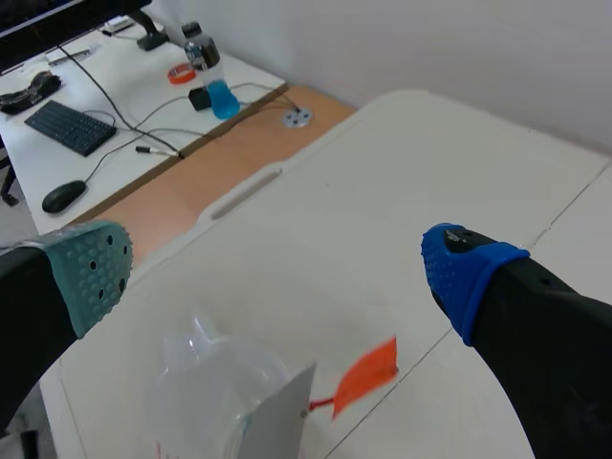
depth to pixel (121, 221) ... 79.9 cm
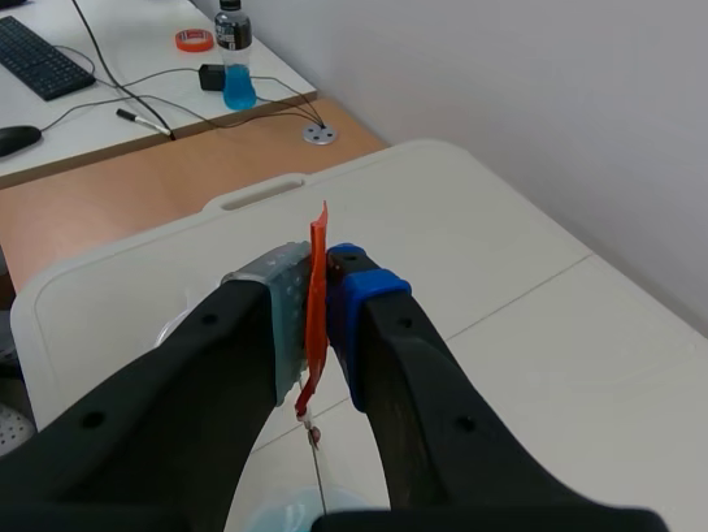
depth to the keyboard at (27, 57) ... 114.7 cm
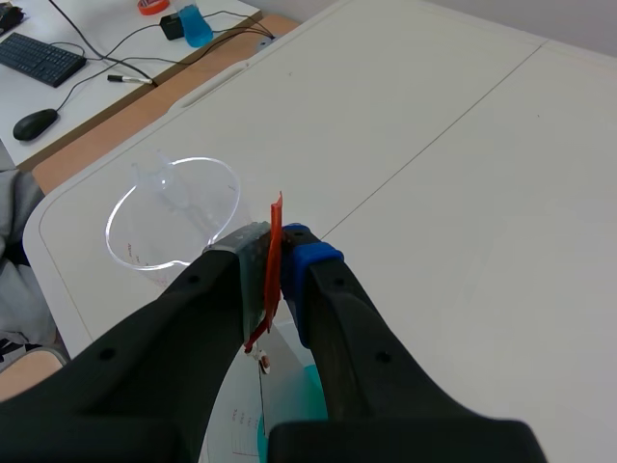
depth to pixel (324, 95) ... 41.9 cm
